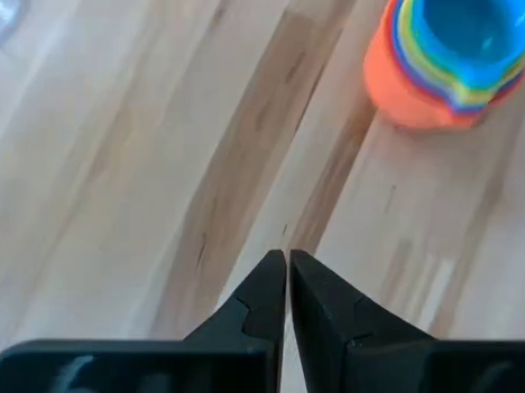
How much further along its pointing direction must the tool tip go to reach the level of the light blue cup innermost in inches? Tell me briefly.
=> About 4.4 inches.
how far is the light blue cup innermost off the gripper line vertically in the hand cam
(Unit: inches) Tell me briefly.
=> Should be 3.0 inches up.
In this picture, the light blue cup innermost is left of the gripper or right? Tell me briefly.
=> It's right for the light blue cup innermost.
